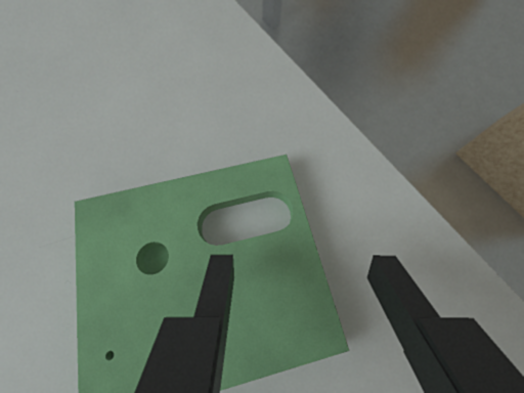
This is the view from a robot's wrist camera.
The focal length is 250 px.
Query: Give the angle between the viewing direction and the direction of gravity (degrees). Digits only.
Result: 18
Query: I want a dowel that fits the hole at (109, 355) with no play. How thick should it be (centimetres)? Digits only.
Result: 0.5
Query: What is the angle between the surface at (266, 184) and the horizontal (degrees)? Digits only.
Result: 0
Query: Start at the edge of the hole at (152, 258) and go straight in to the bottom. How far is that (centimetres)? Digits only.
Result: 1.2
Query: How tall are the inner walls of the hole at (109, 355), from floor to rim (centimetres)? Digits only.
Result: 0.7
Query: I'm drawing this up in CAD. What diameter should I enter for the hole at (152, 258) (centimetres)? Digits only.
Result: 2.2
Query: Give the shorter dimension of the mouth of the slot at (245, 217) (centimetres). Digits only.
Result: 3.0
